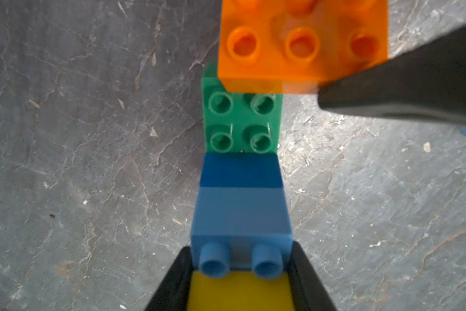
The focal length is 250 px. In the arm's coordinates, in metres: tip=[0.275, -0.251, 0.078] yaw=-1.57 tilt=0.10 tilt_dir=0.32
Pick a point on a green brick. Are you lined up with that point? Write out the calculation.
Green brick: at (242, 123)
Spot straight below the gripper: (240, 167)
Gap right in the image ≈ 0.002 m
Gap up in the image ≈ 0.045 m
Image right, in the arm's axes = (cos(yaw), sin(yaw)) = (cos(-1.57), sin(-1.57)) = (0.001, -1.000)
Image up, in the arm's axes = (-sin(yaw), cos(yaw)) = (1.000, 0.001)
Move = gap right * image right + gap up * image up = 0.002 * (0.001, -1.000) + 0.045 * (1.000, 0.001) = (0.045, -0.002) m
Goal = tip + move = (0.275, -0.251) + (0.045, -0.002) = (0.320, -0.253) m
Distance to move = sqrt(0.045^2 + (-0.002)^2) = 0.045 m
Lined up (within 0.02 m)? 0.045 >= 0.02, so no
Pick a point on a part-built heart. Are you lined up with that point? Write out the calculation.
Part-built heart: at (239, 211)
Spot straight below the gripper: (240, 167)
Gap right in the image ≈ 0.001 m
Gap up in the image ≈ 0.027 m (measured parallel to the ground, though from here the point appears below the landing spot)
Image right, in the arm's axes = (cos(yaw), sin(yaw)) = (cos(-1.57), sin(-1.57)) = (0.001, -1.000)
Image up, in the arm's axes = (-sin(yaw), cos(yaw)) = (1.000, 0.001)
Move = gap right * image right + gap up * image up = 0.001 * (0.001, -1.000) + 0.027 * (1.000, 0.001) = (0.027, -0.001) m
Goal = tip + move = (0.275, -0.251) + (0.027, -0.001) = (0.302, -0.252) m
Distance to move = sqrt(0.027^2 + (-0.001)^2) = 0.027 m
Lined up (within 0.02 m)? 0.027 >= 0.02, so no
